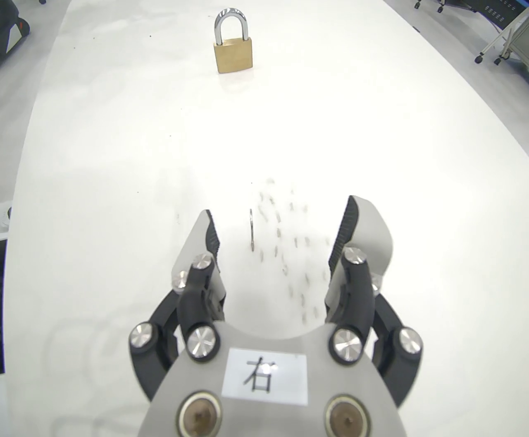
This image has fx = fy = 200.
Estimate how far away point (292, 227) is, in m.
0.17
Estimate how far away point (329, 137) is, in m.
0.21
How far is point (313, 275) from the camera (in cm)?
15.6
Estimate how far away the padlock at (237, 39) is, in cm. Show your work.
Actual span ≈ 4.2 cm
Edges: (214, 41), (251, 39)
Apparent span = √((251 − 214)² + (41 − 39)²) = 37 px
Depth = focal length × actual span ÷ apparent span = 200 × 4.2 ÷ 37 = 22.7 cm
